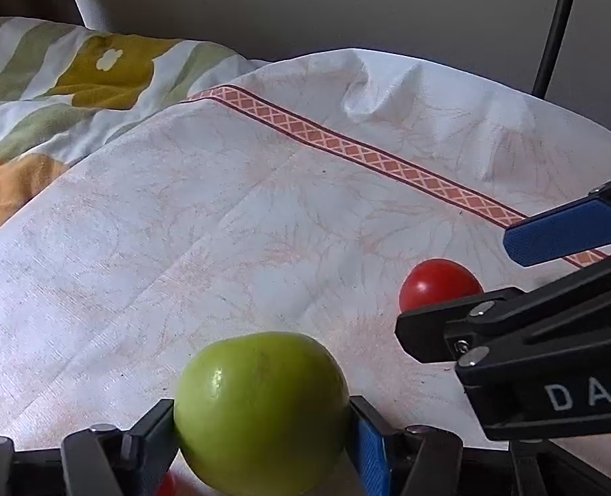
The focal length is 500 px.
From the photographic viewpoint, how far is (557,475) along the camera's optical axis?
8.2 centimetres

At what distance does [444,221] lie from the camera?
0.757ft

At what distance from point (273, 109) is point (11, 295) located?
0.622ft

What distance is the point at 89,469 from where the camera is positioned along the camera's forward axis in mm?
80

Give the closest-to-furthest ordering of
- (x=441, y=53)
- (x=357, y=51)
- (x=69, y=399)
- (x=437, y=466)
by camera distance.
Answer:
1. (x=437, y=466)
2. (x=69, y=399)
3. (x=357, y=51)
4. (x=441, y=53)

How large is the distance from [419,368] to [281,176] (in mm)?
130

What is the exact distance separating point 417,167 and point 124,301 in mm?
161

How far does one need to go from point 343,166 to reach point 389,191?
3.2 cm

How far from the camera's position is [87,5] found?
1.047 m

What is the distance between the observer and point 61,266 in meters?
0.226

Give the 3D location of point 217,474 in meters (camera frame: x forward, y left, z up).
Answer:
(0.118, 0.022, -0.058)

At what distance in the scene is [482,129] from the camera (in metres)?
0.246

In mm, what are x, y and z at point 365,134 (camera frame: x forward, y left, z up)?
(280, -35, 65)

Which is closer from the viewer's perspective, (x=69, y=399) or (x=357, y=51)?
(x=69, y=399)

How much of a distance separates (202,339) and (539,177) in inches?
7.02

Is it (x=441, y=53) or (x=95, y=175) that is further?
(x=441, y=53)

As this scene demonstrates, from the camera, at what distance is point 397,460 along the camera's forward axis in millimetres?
100

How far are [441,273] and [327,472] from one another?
8.4 cm

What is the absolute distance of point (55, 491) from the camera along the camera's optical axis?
0.293 ft

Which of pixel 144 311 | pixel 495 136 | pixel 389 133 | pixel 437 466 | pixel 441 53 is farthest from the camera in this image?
pixel 441 53

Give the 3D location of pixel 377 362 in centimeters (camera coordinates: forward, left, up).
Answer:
(18.3, -2.7, -4.2)

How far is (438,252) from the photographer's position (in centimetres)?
21.7

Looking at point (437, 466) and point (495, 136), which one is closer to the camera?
point (437, 466)
